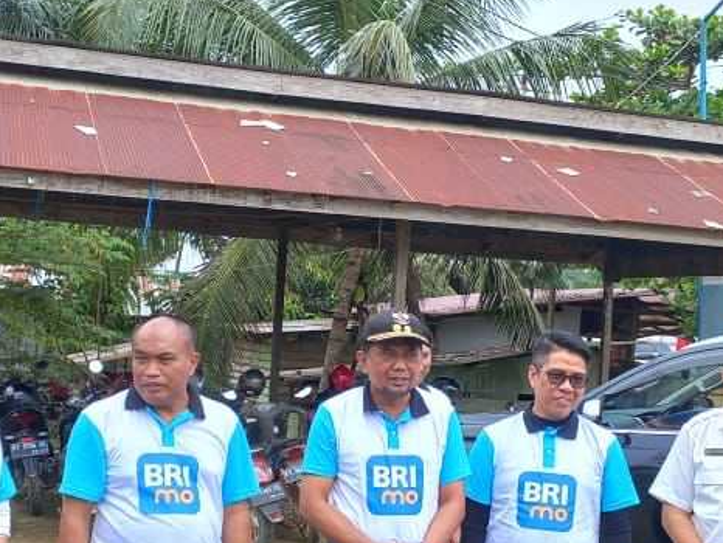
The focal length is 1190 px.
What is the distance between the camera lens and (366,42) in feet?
42.4

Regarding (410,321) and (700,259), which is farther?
(700,259)

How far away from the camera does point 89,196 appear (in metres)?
8.58

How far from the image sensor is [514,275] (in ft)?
46.5

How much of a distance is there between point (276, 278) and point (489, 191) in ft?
10.9

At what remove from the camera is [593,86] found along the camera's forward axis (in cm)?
1805

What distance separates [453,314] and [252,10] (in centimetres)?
487

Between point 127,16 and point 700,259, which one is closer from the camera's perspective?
point 700,259

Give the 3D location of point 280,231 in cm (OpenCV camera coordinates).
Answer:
(-76, -36, 1119)

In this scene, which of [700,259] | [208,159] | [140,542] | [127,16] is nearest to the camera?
[140,542]

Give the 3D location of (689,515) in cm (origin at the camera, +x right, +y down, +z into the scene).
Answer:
(106, 79, 380)

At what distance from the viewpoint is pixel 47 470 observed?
10646mm

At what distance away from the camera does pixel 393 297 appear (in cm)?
958

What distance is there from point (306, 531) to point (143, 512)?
21.0ft

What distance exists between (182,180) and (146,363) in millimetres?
4810

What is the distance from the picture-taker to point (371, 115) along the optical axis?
34.5 feet

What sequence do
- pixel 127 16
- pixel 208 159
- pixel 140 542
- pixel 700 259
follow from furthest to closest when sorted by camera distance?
pixel 127 16 > pixel 700 259 > pixel 208 159 > pixel 140 542

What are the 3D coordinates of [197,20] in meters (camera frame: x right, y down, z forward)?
(-1.89, -2.88, 13.96)

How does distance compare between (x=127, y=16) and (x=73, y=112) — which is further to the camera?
(x=127, y=16)

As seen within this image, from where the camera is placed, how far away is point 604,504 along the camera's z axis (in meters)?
3.80

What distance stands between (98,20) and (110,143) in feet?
23.5

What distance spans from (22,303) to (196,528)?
8.61 m

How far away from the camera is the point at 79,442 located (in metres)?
3.43
